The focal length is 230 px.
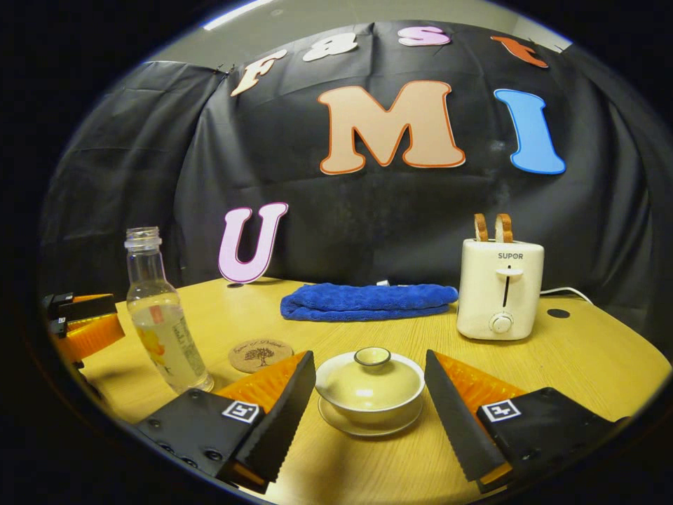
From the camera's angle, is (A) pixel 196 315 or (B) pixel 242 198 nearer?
(A) pixel 196 315

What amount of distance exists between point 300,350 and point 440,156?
1.879 ft

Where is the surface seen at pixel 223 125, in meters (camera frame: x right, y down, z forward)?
(-0.578, -0.680, 0.821)

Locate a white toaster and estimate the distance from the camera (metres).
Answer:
[501, 289], 0.250 metres

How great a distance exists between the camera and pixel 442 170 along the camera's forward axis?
0.490 metres

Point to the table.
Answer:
(597,350)

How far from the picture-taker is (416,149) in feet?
1.649

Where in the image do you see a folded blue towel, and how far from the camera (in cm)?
[366,300], 44.5 cm

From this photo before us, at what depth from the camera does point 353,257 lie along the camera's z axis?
2.195 feet

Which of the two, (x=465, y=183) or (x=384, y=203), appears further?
(x=384, y=203)

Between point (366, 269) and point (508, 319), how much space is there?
18.03 inches

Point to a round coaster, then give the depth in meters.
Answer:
(260,355), 0.278 meters

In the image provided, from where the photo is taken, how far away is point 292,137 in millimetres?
653

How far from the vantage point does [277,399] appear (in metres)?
0.083

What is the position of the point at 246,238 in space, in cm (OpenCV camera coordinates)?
(-34.2, -5.9, 80.1)

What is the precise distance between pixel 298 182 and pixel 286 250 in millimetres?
257

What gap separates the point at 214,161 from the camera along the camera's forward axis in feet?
2.796

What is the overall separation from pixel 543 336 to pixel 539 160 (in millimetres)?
477

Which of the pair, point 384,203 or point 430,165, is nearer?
point 430,165

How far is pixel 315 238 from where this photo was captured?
0.697m

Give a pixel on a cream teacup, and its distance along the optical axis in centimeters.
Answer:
(369, 389), 13.3 centimeters

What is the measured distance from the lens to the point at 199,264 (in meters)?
0.955
